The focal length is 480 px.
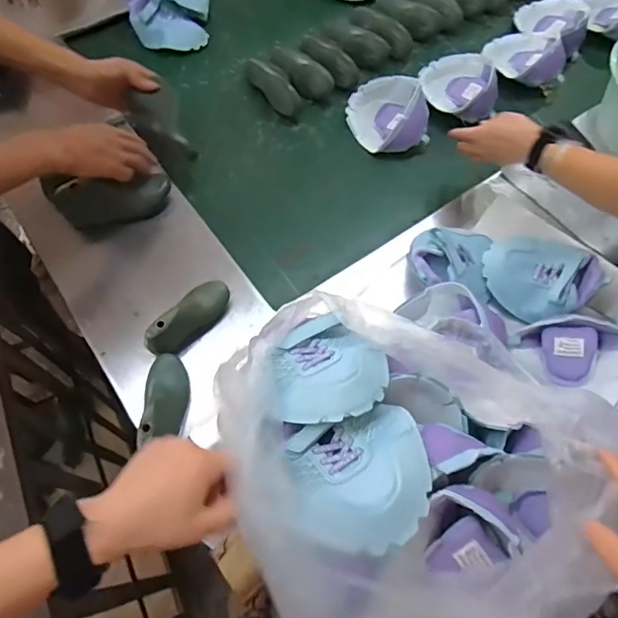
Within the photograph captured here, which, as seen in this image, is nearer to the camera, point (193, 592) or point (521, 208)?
point (521, 208)

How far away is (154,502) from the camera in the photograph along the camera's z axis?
1.117ft

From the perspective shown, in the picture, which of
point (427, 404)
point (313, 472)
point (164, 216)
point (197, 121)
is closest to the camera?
point (313, 472)

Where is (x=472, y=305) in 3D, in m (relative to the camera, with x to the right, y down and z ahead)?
(0.224, -0.005, 0.654)

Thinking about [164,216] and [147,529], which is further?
[164,216]

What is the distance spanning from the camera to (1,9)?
0.909 meters

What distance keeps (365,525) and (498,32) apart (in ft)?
3.662

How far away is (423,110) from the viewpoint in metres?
0.868

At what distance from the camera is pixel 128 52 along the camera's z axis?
982 millimetres

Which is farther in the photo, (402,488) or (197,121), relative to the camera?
(197,121)

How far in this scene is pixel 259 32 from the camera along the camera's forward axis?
41.13 inches

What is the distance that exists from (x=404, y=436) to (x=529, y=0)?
3.760ft

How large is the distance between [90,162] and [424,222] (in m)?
0.520

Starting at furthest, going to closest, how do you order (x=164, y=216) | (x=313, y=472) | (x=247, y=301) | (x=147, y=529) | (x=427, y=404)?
(x=164, y=216) → (x=247, y=301) → (x=427, y=404) → (x=313, y=472) → (x=147, y=529)

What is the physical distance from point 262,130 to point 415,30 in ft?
1.383

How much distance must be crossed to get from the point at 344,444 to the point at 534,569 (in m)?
0.185

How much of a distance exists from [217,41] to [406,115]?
463 millimetres

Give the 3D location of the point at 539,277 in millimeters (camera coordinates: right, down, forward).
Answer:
(337, -47, 698)

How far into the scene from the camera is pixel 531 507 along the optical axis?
18.36 inches

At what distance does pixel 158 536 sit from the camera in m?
0.339

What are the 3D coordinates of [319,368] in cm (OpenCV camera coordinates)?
(1.0, 6.0, 47.9)

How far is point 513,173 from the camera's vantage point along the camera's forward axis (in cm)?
84.8

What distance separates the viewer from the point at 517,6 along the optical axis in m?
1.088
